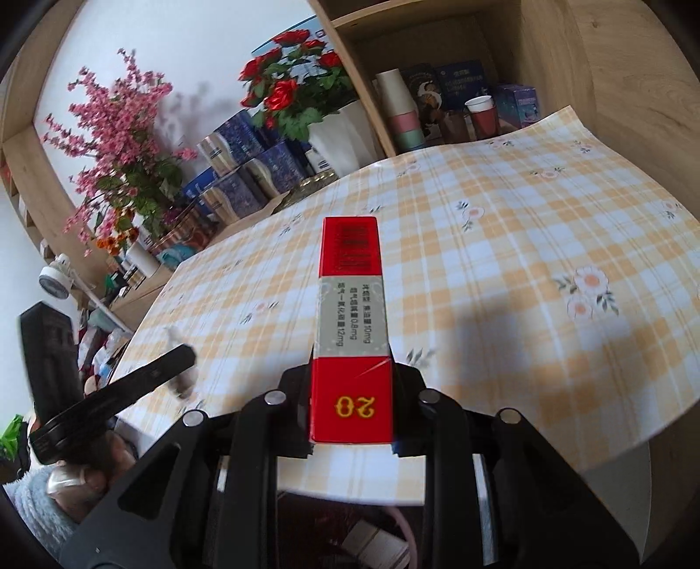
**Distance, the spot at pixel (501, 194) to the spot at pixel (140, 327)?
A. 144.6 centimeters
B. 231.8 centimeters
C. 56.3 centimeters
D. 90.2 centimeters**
D

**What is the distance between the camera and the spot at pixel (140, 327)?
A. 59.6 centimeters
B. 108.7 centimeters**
A

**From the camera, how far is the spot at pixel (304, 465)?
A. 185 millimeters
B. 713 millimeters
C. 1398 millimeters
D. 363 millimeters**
A

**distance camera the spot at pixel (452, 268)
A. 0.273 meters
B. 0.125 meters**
A

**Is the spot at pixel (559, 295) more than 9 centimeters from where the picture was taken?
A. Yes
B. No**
A

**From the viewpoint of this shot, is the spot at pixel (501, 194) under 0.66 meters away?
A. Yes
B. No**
A

